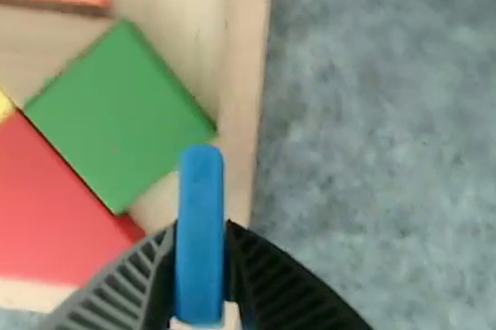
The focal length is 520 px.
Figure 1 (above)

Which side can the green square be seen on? Left
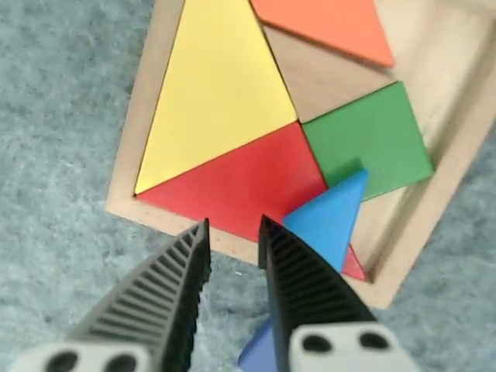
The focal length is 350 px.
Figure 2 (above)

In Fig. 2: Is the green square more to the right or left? Right
